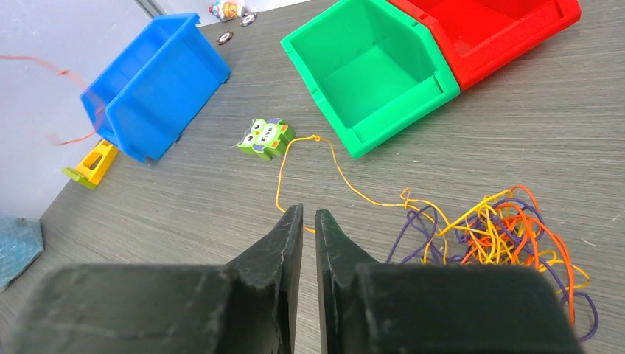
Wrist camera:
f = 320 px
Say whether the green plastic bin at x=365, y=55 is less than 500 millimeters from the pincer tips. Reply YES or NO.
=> YES.
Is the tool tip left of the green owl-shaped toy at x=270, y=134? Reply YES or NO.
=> NO.
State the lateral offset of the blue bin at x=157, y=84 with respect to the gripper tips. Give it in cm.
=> Left 24.0 centimeters.
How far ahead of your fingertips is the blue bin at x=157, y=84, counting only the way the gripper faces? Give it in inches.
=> 13.3 inches.
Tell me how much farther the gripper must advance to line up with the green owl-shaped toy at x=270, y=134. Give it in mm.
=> 218 millimeters.
